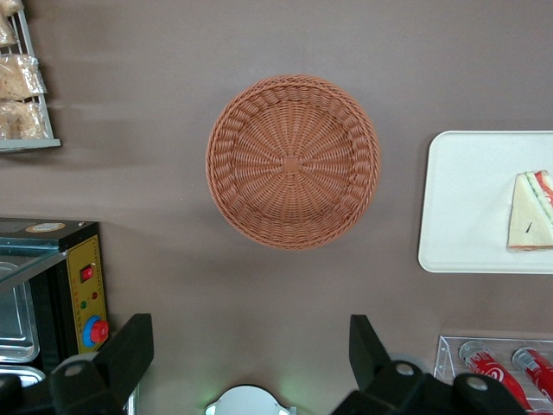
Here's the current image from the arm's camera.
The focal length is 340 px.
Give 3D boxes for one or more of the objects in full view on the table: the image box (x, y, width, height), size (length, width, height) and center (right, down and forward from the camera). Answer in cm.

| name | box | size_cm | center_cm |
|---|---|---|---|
| round wicker basket | [207, 75, 173, 175] | [28.5, 28.3, 6.0] | [2.6, -7.2, 59.0] |

